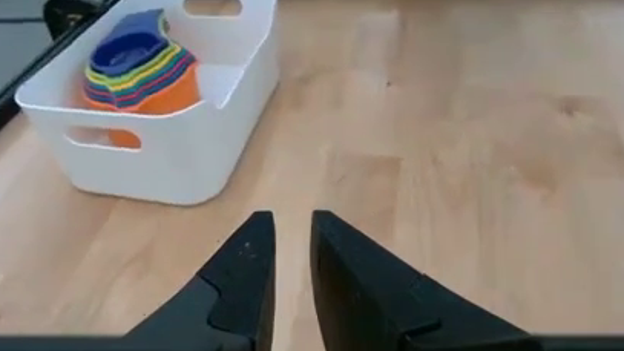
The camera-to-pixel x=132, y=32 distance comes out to 0.355 m.
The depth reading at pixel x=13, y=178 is 0.363 m.
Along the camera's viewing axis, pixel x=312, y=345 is 0.251 m out.
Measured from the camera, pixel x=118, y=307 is 0.272 m away.
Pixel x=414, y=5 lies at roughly 0.528 m from the camera.
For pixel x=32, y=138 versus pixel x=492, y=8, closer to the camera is pixel x=32, y=138.
